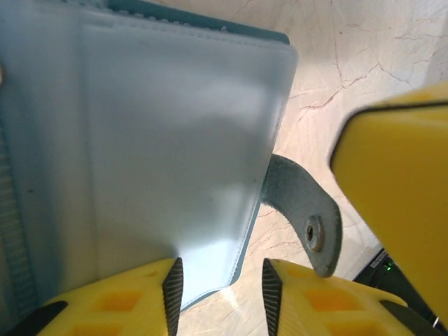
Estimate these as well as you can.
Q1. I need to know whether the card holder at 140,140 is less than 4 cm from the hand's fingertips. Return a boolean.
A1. False

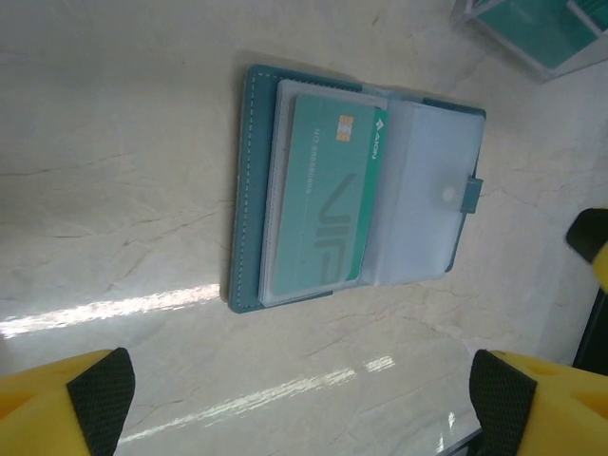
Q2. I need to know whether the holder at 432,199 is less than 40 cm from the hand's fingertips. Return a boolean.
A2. True

